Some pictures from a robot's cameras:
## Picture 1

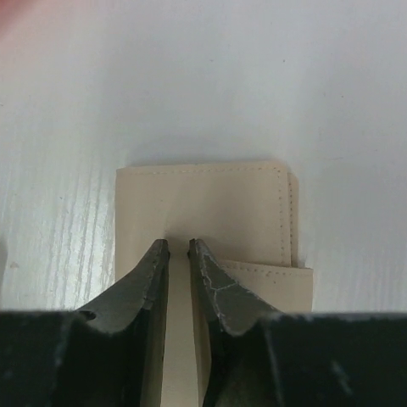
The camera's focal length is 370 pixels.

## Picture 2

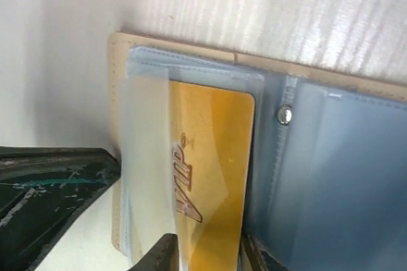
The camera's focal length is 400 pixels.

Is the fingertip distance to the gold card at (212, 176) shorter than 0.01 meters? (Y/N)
N
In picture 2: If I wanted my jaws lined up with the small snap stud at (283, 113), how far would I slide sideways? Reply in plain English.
The side offset from the fingertips to the small snap stud at (283, 113) works out to 0.024 meters to the right.
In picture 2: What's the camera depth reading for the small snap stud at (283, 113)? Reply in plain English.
The small snap stud at (283, 113) lies at roughly 0.127 meters from the camera.
